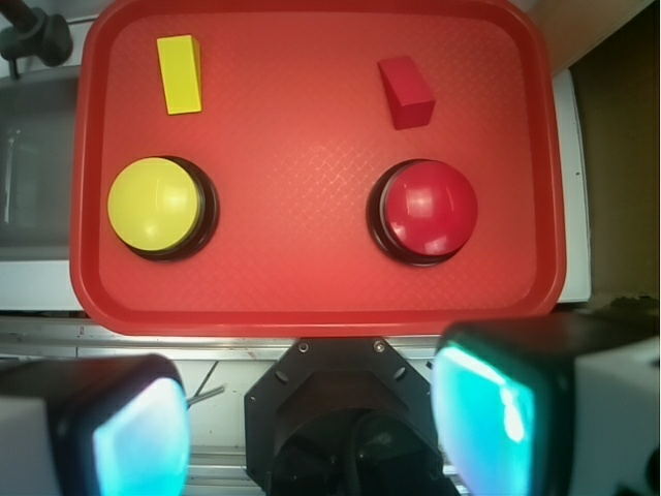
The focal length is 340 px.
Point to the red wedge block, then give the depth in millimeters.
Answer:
[408,92], 290 millimeters

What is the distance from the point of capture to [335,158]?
30.4 cm

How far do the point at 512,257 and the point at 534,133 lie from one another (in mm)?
118

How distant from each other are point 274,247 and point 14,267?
262 mm

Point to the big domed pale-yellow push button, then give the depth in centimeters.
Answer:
(156, 205), 26.1 centimeters

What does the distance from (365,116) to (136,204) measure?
0.683ft

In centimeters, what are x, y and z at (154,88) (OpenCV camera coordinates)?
(-14.7, -15.1, 30.3)

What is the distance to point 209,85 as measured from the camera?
0.998ft

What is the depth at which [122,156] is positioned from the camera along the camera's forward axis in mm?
299

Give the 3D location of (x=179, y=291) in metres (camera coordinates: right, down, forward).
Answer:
(-0.117, 0.034, 0.294)

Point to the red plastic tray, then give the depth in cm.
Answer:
(311, 311), 29.7 cm

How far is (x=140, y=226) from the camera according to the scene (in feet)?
0.855

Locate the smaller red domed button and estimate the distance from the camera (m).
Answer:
[431, 207], 0.267 m

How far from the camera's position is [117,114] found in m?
0.301

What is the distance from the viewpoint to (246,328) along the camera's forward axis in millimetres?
281

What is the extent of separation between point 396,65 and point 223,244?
0.221 m

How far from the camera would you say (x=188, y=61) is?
28.6 centimetres

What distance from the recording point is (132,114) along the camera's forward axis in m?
0.301
